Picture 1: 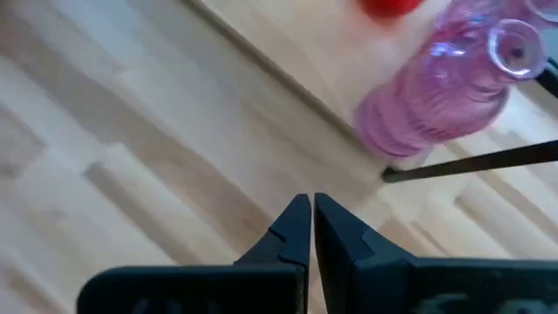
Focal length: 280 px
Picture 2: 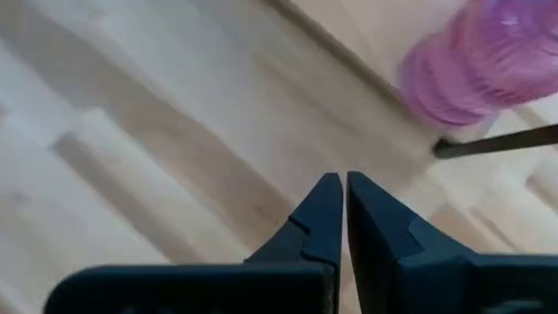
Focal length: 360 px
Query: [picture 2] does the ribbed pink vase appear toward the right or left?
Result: Right.
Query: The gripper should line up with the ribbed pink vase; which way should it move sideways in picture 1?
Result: Right.
